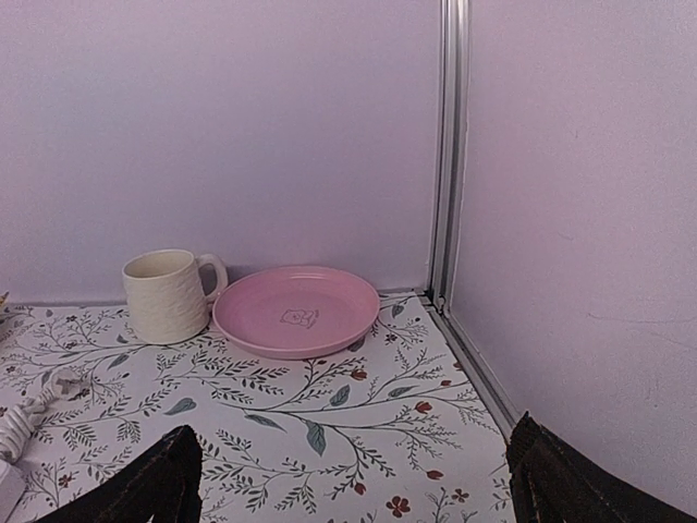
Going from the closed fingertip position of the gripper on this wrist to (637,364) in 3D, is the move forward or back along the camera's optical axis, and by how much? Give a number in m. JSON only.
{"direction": "forward", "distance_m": 0.104}

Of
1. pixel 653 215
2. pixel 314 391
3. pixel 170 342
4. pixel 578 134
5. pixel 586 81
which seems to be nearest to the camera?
pixel 653 215

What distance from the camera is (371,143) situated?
47.8 cm

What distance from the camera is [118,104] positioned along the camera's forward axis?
1.318 ft

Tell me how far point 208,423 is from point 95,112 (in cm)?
42.7

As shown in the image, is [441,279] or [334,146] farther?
[441,279]

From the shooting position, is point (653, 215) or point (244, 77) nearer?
point (653, 215)

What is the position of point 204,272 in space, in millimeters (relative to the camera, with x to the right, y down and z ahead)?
(-195, 18, 468)

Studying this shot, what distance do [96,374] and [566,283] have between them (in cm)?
47.6

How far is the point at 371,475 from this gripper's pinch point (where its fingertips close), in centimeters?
18.5

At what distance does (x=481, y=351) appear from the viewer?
44.6cm

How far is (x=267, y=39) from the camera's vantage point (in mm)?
406

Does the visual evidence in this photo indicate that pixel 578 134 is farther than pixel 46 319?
No

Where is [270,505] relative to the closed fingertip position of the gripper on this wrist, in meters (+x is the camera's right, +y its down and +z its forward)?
(-0.057, 0.120, 0.123)

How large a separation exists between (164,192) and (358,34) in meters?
0.333

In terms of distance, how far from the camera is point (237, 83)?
0.422 metres

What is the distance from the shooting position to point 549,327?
30.7 cm

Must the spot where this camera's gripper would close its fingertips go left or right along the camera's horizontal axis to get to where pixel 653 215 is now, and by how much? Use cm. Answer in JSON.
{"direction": "right", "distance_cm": 19.5}

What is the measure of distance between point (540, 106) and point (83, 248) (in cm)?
62.1

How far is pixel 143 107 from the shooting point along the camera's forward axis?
41.1 centimetres

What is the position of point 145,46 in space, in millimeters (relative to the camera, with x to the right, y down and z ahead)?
(-269, -279, 380)

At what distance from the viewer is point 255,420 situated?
0.964ft

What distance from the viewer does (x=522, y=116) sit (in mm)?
326

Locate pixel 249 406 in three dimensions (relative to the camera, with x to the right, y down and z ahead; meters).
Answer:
(-0.091, 0.133, 0.309)

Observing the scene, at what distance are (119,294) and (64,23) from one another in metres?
0.420

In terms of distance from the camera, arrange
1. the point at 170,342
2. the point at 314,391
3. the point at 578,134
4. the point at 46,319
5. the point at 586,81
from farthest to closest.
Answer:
1. the point at 46,319
2. the point at 170,342
3. the point at 314,391
4. the point at 578,134
5. the point at 586,81

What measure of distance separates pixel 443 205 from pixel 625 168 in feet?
1.003
